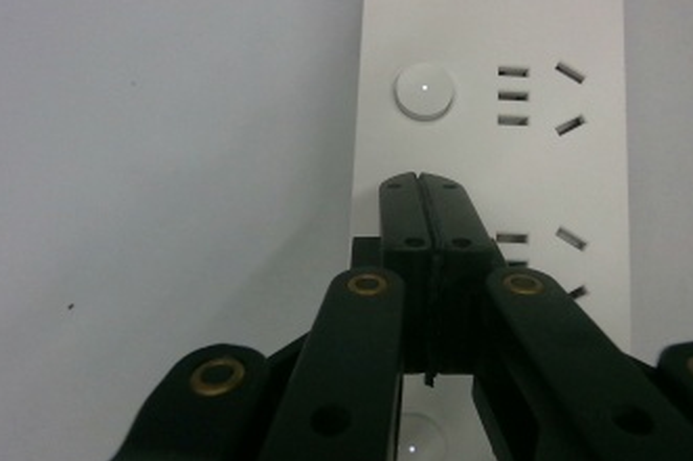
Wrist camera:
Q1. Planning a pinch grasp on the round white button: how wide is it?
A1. It measures about 15 millimetres.

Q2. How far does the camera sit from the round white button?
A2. Somewhere near 114 millimetres.

